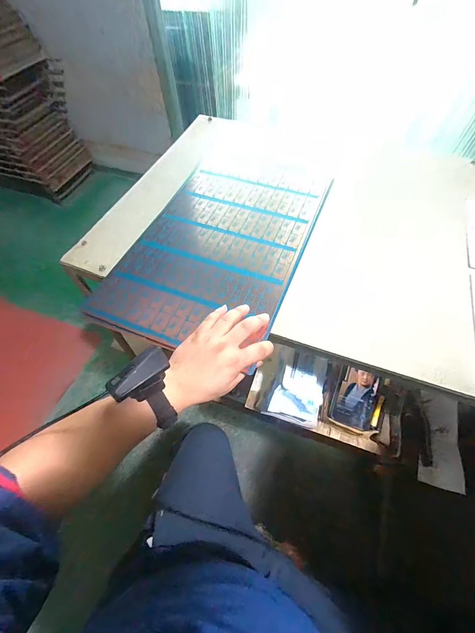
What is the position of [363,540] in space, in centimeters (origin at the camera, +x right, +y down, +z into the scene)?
(37.9, 67.4, 85.4)

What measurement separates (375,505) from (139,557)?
28.76 inches

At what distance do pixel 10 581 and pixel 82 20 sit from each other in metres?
2.20

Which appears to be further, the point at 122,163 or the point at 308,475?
the point at 122,163

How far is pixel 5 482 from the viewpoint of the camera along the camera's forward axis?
237 millimetres

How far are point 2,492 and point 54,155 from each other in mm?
2147

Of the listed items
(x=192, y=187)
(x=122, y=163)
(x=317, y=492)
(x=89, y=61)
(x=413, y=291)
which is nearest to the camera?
(x=413, y=291)

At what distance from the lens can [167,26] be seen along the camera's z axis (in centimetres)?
125.3

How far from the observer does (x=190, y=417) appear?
1161 mm

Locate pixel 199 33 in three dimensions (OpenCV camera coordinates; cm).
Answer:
(-16.2, -120.6, 121.0)

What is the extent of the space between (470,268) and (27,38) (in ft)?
7.12

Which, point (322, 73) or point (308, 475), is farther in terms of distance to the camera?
point (322, 73)

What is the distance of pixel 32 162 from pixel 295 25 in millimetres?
1576

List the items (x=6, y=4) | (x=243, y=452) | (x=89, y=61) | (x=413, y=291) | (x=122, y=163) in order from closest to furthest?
(x=413, y=291), (x=243, y=452), (x=6, y=4), (x=89, y=61), (x=122, y=163)

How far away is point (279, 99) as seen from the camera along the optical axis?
1382 millimetres

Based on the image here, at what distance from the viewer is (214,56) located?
4.139ft

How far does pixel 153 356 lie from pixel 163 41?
5.419 feet

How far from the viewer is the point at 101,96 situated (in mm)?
1753

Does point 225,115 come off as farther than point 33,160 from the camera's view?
No

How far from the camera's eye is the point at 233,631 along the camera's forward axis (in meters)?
0.26

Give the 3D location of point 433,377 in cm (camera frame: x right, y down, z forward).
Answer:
(28.2, 8.7, 40.9)

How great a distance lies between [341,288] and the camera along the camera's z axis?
55.0 cm

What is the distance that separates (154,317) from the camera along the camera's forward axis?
45.9 cm
